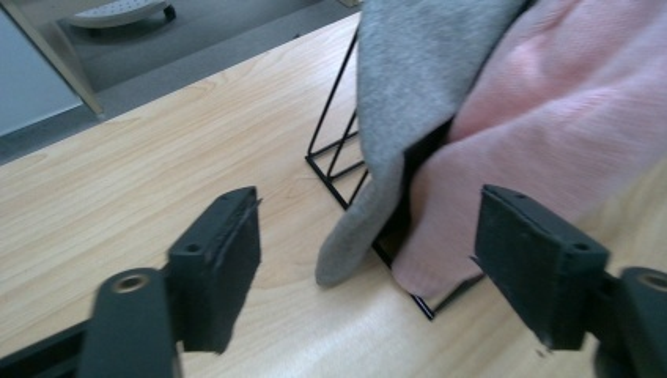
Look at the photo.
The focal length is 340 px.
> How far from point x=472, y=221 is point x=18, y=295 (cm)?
29.7
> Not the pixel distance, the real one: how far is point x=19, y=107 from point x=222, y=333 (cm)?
139.9
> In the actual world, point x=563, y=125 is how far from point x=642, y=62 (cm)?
2.5
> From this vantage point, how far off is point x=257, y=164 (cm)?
29.2
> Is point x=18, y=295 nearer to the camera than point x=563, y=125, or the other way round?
point x=563, y=125
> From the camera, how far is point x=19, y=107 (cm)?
105.7
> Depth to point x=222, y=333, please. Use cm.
7.3
